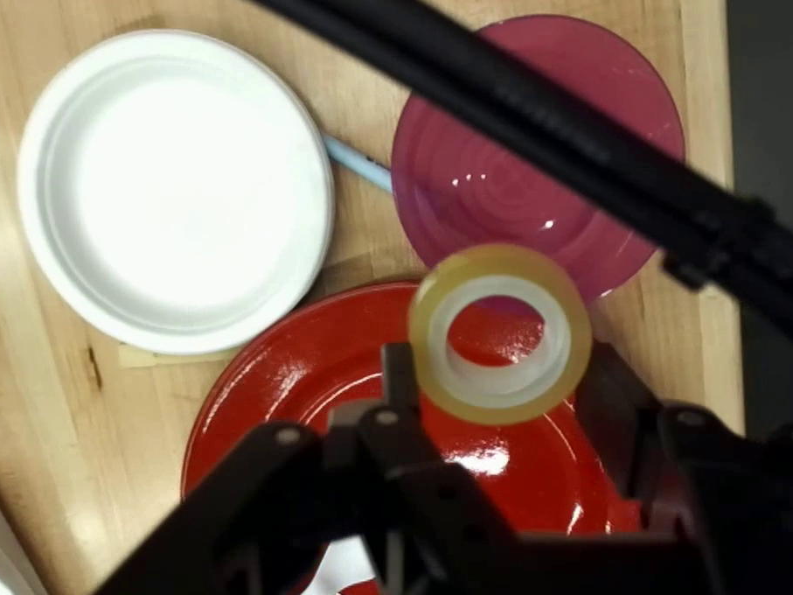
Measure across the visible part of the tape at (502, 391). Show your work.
Real size ≈ 5.0 cm
Edges: (481, 246), (518, 422)
Size in pixels = √((518 − 481)² + (422 − 246)²) = 180 px
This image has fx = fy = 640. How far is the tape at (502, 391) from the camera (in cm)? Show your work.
Depth = focal length × real size ÷ size in pixels = 640 × 5.0 ÷ 180 = 17.8 cm
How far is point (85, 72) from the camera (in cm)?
30.0
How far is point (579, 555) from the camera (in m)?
0.091
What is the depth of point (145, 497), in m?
0.380
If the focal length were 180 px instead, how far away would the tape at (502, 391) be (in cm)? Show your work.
Depth = focal length × real size ÷ size in pixels = 180 × 5.0 ÷ 180 = 5.0 cm
